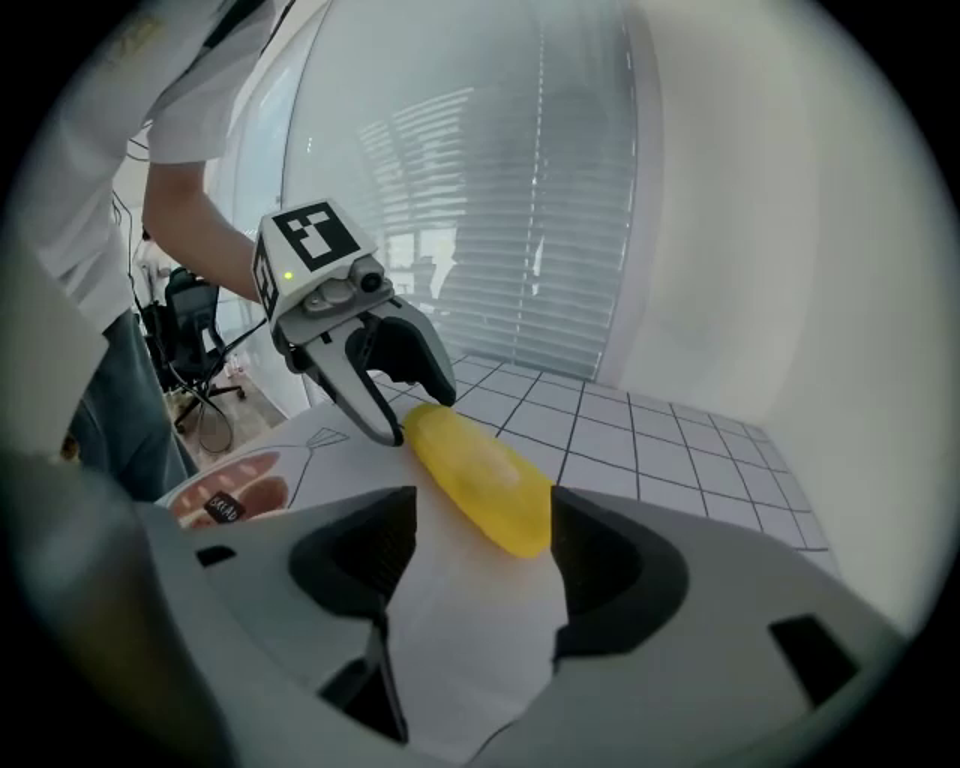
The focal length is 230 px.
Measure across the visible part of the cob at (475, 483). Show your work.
Actual size ≈ 5.0 cm
Opposite edges: (456, 505), (508, 446)
Size in pixels = √((508 − 456)² + (505 − 446)²) = 79 px
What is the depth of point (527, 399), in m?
0.283
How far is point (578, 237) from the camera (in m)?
0.285
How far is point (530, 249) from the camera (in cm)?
32.4
